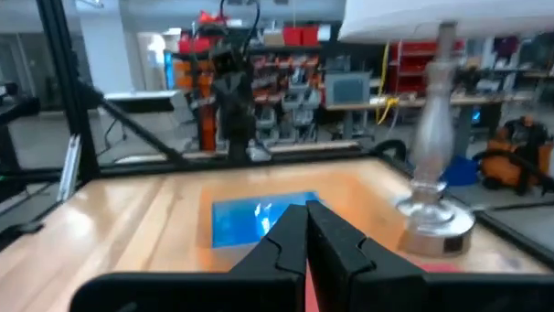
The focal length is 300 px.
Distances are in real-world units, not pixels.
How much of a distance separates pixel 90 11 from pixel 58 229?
5429 mm

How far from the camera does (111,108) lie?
2.206ft

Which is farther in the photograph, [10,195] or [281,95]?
[10,195]

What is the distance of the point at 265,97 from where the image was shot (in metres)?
2.326

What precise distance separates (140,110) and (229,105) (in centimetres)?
427.8

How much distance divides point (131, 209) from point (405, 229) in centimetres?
47.4

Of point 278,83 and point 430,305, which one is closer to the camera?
point 430,305

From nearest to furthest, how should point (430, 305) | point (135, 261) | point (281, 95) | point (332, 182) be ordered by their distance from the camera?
point (430, 305)
point (135, 261)
point (332, 182)
point (281, 95)

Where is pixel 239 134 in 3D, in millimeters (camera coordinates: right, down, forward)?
(-92, -52, 739)

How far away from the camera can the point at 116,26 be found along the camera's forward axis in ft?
15.413

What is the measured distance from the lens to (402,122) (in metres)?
4.100

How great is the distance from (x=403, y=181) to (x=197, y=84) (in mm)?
2401

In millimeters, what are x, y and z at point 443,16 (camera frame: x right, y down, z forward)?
(147, -123, 261)

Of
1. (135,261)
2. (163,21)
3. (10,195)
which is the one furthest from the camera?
(163,21)

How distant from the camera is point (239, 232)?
389 millimetres

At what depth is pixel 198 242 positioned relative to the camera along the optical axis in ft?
1.453

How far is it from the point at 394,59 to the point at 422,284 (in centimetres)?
485.3

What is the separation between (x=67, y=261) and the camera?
0.406 meters

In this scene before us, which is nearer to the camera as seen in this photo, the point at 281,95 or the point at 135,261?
the point at 135,261

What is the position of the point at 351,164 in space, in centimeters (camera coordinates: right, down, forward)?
(18.8, 2.1, 75.0)

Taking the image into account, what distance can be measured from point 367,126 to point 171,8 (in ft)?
11.570

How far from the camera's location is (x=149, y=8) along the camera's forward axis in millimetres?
4665

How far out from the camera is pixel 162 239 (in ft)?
1.491
